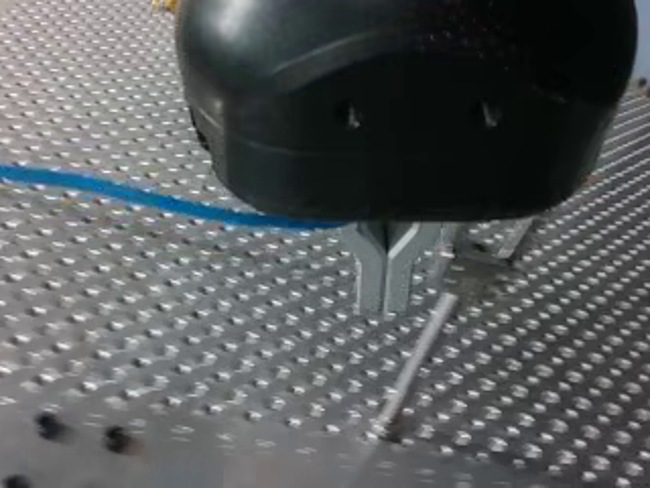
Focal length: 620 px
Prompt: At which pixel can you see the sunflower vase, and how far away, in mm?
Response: I can't find the sunflower vase in this picture.

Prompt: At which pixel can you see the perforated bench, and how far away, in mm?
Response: column 102, row 336, 321 mm

